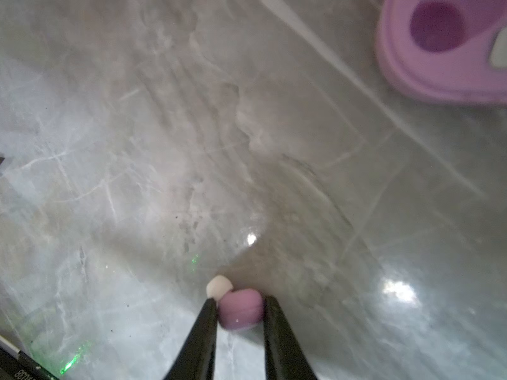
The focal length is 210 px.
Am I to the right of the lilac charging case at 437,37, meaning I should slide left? no
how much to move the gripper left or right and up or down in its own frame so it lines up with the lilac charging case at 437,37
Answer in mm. 55 right, then 96 up
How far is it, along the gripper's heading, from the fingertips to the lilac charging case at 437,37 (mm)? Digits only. 7
